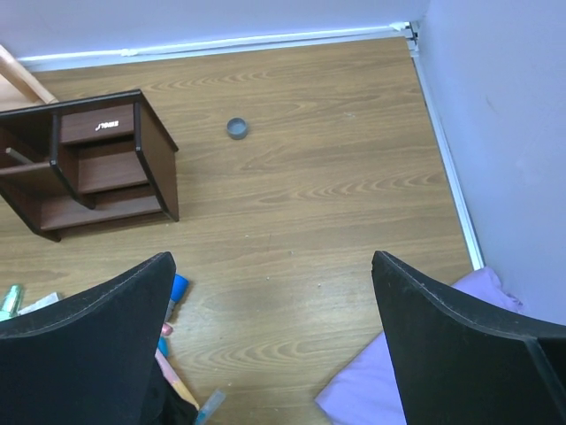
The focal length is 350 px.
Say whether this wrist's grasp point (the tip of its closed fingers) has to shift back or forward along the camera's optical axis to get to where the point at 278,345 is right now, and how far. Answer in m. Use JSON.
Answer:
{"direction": "forward", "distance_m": 0.298}

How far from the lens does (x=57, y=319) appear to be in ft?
0.264

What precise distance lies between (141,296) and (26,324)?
0.138 feet

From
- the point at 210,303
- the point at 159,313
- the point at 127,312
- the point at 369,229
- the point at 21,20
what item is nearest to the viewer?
the point at 127,312

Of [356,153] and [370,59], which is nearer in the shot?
[356,153]

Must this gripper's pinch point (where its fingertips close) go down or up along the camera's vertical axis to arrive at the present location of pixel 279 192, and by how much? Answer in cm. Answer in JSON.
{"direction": "up", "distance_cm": 5.3}

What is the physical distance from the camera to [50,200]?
479 millimetres

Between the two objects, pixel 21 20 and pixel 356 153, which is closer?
pixel 356 153

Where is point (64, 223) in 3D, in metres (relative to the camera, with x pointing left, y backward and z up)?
(0.302, -0.470, -0.013)

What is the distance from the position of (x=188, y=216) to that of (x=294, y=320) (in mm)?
216

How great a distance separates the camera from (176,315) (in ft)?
1.526

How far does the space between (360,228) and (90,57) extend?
0.591 m

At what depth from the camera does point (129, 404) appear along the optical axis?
0.352 ft

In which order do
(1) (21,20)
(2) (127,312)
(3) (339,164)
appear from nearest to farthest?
(2) (127,312) → (3) (339,164) → (1) (21,20)

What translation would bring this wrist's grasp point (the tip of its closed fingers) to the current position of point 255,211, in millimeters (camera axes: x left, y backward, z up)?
(39, -368, 24)

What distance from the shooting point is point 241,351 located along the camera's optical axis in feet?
1.462

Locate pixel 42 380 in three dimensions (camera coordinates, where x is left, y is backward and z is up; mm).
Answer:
(49, -70, -34)

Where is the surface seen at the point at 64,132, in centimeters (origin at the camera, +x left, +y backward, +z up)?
(27.3, -42.3, 10.1)

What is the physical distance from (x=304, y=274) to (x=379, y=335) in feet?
0.407

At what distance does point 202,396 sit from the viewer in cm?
42.8

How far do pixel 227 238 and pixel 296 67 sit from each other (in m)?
0.332

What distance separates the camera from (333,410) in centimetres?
38.7

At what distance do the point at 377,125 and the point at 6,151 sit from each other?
52.1 centimetres

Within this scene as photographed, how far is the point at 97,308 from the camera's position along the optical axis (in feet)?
0.296

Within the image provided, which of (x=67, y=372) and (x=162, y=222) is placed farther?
(x=162, y=222)

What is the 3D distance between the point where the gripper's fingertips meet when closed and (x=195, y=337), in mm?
354

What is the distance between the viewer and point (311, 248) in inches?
19.40
